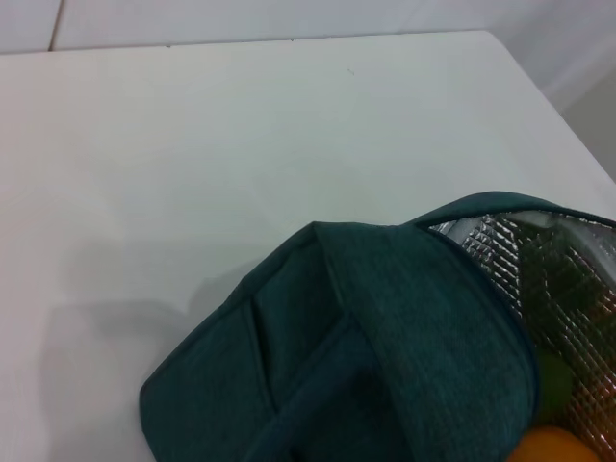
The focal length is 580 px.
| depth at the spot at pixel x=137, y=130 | 39 centimetres |
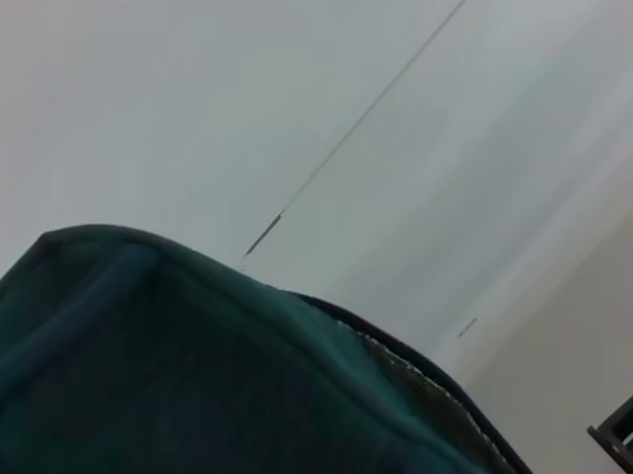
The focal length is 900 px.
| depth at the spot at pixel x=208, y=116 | 59 centimetres |
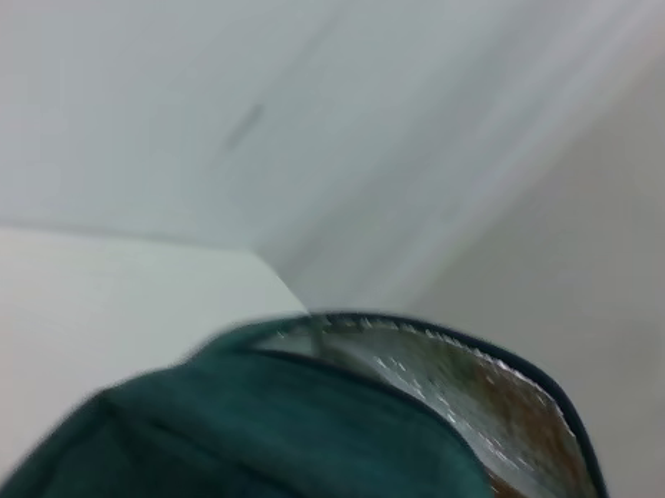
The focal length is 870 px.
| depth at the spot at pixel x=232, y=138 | 69 centimetres |
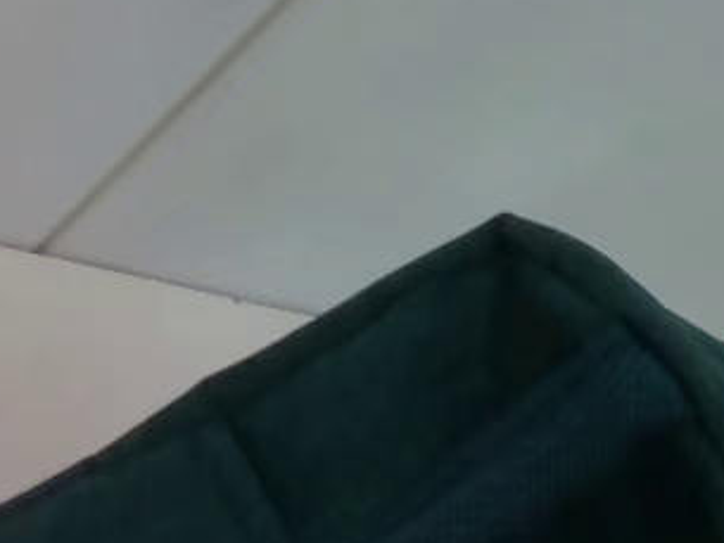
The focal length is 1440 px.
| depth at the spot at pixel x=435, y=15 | 46 centimetres |
